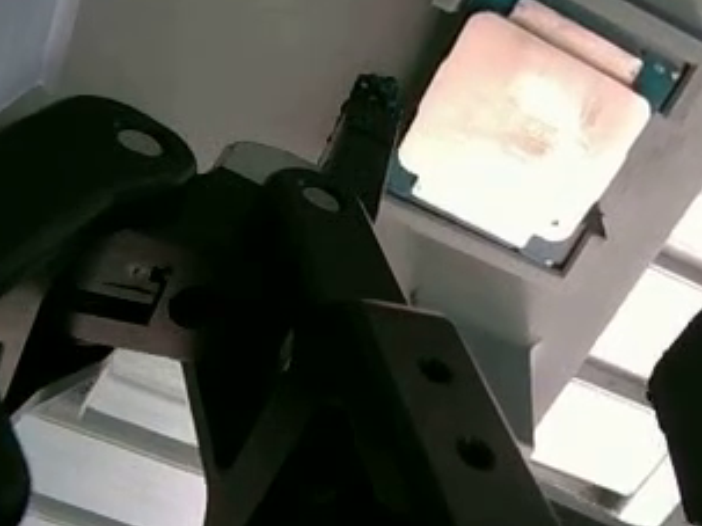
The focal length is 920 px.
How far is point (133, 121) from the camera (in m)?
0.107
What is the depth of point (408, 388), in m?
0.083
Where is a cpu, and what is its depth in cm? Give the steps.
Pixel: (520, 128)
Edge pixels: (428, 89), (603, 189)
Span in the image = √((603 − 428)² + (189 − 89)²) = 202 px
Actual span ≈ 4.3 cm
Distance = focal length × actual span ÷ span in the image = 920 × 4.3 ÷ 202 = 19.6 cm
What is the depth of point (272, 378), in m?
0.105
